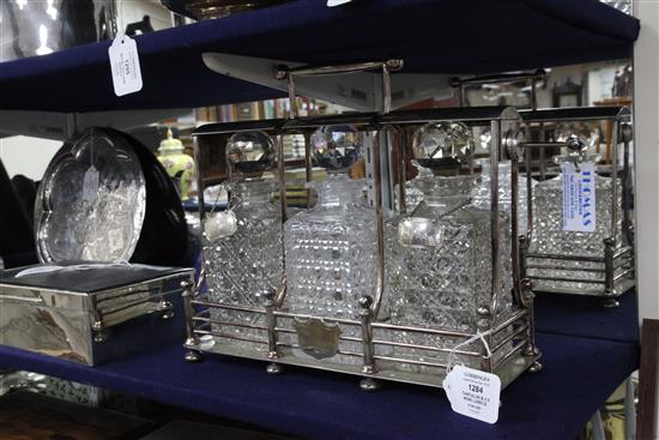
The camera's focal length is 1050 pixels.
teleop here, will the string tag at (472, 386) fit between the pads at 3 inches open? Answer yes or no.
yes

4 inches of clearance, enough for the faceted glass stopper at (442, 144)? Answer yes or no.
yes

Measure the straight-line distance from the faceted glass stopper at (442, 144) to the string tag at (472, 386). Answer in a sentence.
It's about 8.9 inches.

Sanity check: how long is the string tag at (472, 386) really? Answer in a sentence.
I'd put the string tag at (472, 386) at 2.8 inches.

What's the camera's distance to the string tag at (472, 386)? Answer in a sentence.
It's about 36.7 inches away.

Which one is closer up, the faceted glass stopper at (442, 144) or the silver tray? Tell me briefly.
Looks like the faceted glass stopper.

